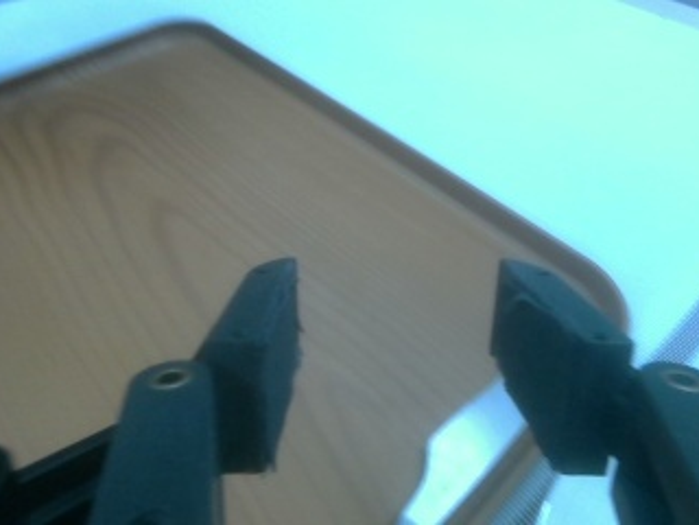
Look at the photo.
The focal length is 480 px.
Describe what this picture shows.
Two dark gripper fingers reach over a brown wood-grain tray on a pale surface, with a shiny, light-coloured object near the right finger.
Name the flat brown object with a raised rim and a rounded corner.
It looks like a wood-grain tray.
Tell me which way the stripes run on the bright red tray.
The tray isn't bright red or striped; it's brown with a wood-grain pattern.
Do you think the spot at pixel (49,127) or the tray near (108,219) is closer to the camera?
The tray near (108,219)
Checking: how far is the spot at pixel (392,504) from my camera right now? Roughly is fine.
6 inches
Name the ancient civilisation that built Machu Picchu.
Machu Picchu was built by the Inca civilisation.
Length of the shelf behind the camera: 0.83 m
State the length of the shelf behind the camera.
0.83 m
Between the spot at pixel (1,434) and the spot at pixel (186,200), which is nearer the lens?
The spot at pixel (1,434)
